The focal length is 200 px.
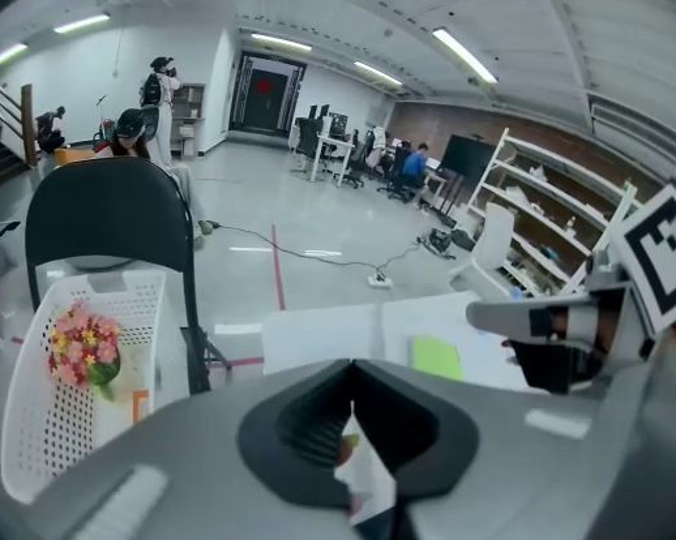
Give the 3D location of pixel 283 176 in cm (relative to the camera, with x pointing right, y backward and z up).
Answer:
(-87.3, -289.8, 147.8)

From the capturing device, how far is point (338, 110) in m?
4.61

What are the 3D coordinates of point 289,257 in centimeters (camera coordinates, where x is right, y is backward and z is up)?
(-35.4, -140.4, 8.9)

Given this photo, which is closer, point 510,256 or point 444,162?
point 510,256

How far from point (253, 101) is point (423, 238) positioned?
6000 millimetres

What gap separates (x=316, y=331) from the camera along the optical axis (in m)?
0.51

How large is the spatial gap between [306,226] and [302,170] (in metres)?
2.24

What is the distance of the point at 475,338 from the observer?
0.64 m

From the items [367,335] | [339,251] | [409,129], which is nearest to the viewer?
[367,335]

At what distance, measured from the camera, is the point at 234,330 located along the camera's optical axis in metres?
0.87

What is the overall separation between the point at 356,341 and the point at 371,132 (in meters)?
3.53

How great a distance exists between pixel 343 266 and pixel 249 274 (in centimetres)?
67.6

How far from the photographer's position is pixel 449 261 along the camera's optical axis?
214.5 cm

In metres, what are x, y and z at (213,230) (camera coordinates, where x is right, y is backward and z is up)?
(-0.983, -1.397, 0.305)

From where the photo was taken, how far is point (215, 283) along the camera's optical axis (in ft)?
3.42

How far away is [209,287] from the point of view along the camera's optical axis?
39.65 inches

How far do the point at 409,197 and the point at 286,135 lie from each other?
4138 millimetres

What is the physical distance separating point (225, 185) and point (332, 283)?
1898 mm

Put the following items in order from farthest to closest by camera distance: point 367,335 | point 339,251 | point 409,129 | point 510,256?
point 409,129
point 510,256
point 339,251
point 367,335

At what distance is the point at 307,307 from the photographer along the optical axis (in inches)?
43.59

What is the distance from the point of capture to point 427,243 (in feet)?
7.38

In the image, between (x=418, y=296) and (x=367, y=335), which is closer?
(x=367, y=335)

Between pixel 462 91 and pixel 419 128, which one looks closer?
pixel 462 91
